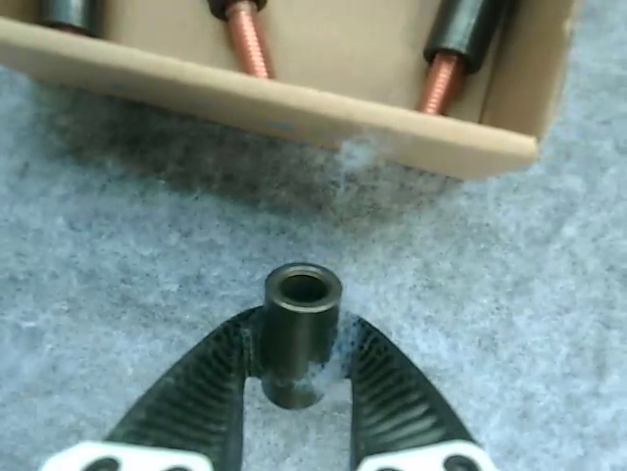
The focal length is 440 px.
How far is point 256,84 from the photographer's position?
0.095 m

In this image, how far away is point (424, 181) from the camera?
0.469 feet

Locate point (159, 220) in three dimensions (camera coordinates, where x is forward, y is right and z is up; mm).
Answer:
(147, -55, 5)

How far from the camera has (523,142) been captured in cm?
9.3

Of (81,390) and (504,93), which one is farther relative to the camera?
(81,390)

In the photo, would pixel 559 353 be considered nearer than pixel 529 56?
No

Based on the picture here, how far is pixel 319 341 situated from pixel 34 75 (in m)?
0.121

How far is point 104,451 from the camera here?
7.1cm

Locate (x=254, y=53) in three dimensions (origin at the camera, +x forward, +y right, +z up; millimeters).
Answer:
(134, -21, 55)

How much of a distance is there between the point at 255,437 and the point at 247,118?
0.339 feet

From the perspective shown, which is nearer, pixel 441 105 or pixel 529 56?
pixel 529 56

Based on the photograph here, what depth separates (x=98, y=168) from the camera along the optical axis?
14.7cm

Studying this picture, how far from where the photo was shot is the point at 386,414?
0.089 meters

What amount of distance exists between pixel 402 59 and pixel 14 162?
0.132m

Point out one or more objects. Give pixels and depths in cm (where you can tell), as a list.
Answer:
- cardboard box [295, 112]: 10.1 cm
- dark sleeve [302, 295]

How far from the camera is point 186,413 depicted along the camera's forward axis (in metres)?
0.085

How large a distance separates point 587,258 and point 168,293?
13.6 cm

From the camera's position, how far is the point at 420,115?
94mm
